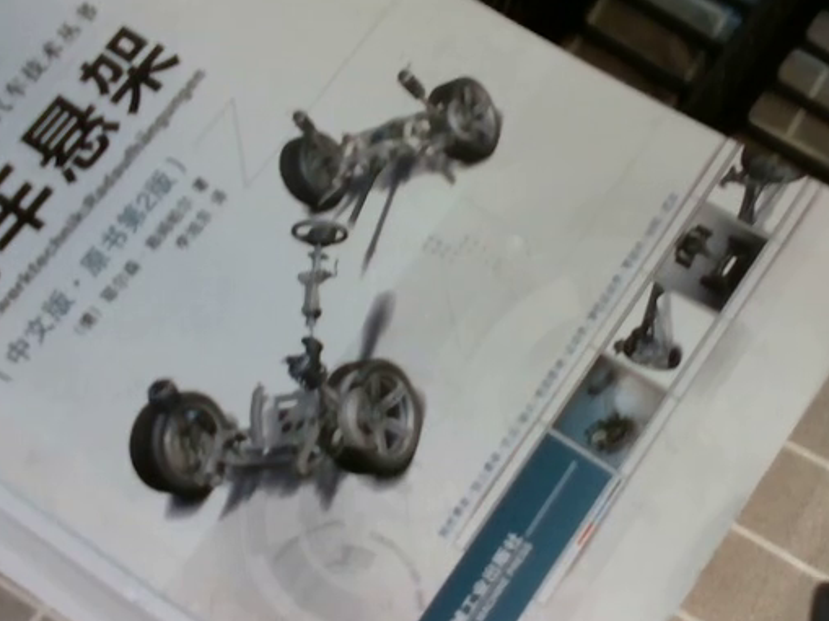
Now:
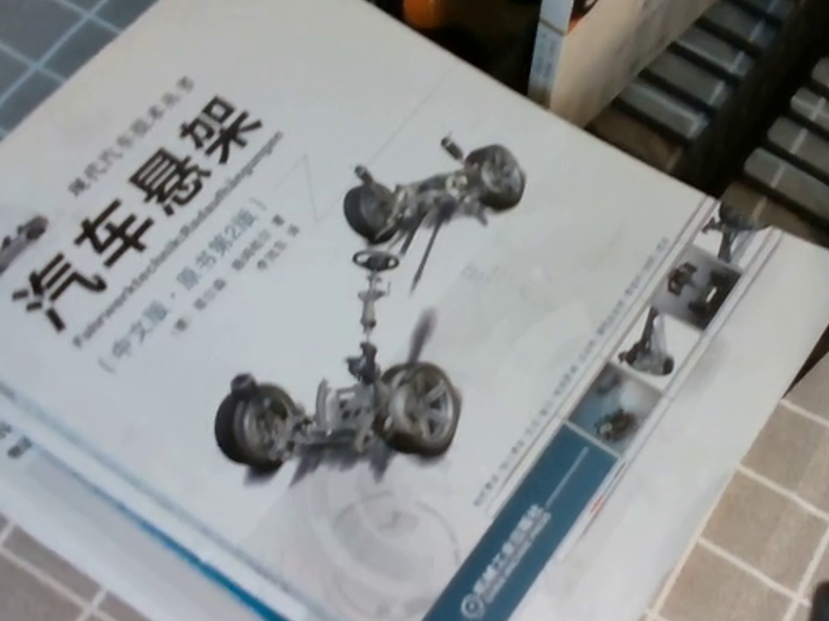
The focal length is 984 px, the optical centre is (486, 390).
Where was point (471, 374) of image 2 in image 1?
[436, 372]
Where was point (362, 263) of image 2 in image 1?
[303, 236]
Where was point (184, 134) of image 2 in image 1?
[86, 77]
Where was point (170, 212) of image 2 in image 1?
[71, 178]
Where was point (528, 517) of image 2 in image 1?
[505, 549]
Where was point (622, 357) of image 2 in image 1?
[619, 348]
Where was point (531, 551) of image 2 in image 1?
[509, 591]
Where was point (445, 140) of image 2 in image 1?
[403, 74]
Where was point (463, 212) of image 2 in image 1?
[425, 167]
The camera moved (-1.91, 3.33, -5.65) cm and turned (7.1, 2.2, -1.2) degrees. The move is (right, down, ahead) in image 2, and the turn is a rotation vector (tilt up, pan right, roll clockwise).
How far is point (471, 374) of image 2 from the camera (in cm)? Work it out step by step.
Match in image 1: (436, 372)
Lens distortion: small
Corrected for the turn = (436, 372) rotated by (-7.1, -2.2, 1.2) degrees = (397, 493)
Parallax in y = 493 − 374 = 119 px
Pixels from centre = 493 − 390 = 103 px
Depth = (focal length × move down − pixels from centre × move ahead) / parallax = (984 × 3.33 − 103 × (-5.65)) / 119 = (3276.72 − (-581.95)) / 119 = 3858.67 / 119 = 32.4 cm
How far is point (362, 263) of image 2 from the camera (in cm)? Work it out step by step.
Match in image 1: (303, 236)
Lens distortion: small
Corrected for the turn = (303, 236) rotated by (-7.1, -2.2, 1.2) degrees = (268, 354)
Parallax in x = 268 − 362 = -94 px
Pixels from centre = 268 − 486 = -218 px
Depth = (focal length × move right − pixels from centre × move ahead) / parallax = (984 × (-1.91) − (-218) × (-5.65)) / (-94) = (-1879.44 − 1231.7) / (-94) = -3111.14 / (-94) = 33.1 cm
